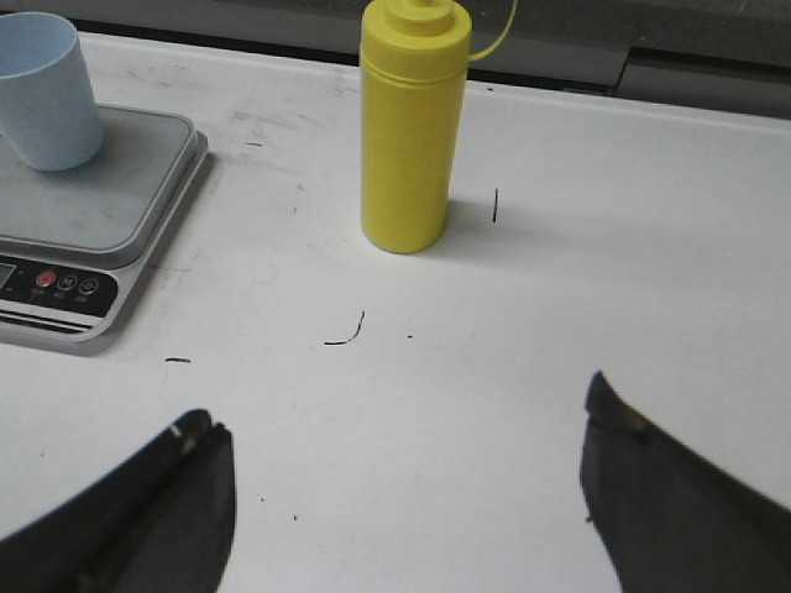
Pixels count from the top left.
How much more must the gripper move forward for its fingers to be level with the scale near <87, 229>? ~0.290 m.
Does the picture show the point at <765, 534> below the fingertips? Yes.
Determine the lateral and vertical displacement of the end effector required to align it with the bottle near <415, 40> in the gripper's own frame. Right by 0.008 m, up by 0.077 m.
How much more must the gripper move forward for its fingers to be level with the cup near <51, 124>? ~0.308 m.
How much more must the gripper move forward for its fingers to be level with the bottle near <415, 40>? ~0.250 m.
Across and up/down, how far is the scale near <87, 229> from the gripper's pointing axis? Left by 0.205 m, down by 0.038 m.
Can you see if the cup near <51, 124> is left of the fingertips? Yes.
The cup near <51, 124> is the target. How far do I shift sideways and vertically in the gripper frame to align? Left by 0.225 m, up by 0.027 m.
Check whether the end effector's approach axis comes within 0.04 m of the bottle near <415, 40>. No.
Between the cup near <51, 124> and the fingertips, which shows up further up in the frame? The cup near <51, 124>.
